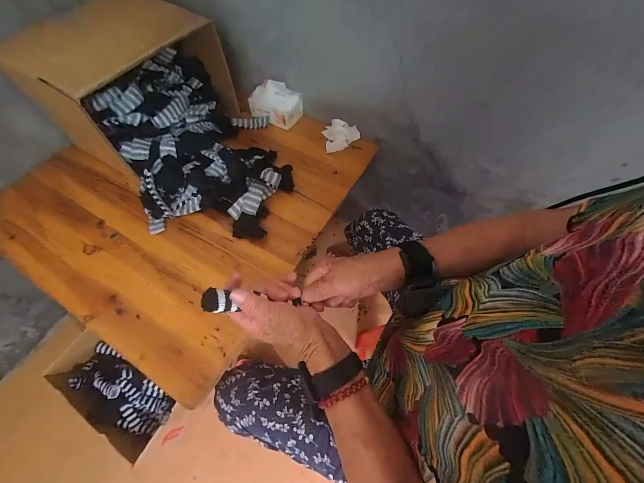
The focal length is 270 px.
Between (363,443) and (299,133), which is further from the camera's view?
(299,133)

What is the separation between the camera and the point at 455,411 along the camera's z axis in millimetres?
217

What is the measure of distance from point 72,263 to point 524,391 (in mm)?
775

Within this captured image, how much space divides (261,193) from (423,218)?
53.1 cm

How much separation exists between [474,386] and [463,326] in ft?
0.242

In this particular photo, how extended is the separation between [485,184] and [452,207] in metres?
0.114

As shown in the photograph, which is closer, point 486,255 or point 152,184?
point 486,255

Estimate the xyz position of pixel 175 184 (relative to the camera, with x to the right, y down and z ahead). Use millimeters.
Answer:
(-349, -137, 652)

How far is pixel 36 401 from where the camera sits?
2.651ft

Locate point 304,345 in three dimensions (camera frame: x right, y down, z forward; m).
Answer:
(-0.020, 0.119, 0.314)

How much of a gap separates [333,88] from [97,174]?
64.7 cm

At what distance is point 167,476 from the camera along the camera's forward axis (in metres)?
0.779

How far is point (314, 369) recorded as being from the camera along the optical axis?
1.008 feet

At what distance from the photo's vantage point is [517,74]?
0.467 m

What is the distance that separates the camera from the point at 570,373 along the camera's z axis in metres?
0.165

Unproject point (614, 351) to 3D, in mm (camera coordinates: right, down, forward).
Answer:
(168, 63, 157)

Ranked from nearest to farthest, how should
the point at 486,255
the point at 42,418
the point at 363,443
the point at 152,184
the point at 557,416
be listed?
1. the point at 557,416
2. the point at 363,443
3. the point at 486,255
4. the point at 152,184
5. the point at 42,418

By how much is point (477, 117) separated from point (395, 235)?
0.953 ft

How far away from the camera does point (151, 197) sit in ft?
2.065

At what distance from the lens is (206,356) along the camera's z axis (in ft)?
1.643

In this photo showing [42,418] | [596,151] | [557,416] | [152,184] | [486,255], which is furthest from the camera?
[42,418]

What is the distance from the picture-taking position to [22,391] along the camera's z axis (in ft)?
2.677

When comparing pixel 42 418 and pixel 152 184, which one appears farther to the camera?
pixel 42 418
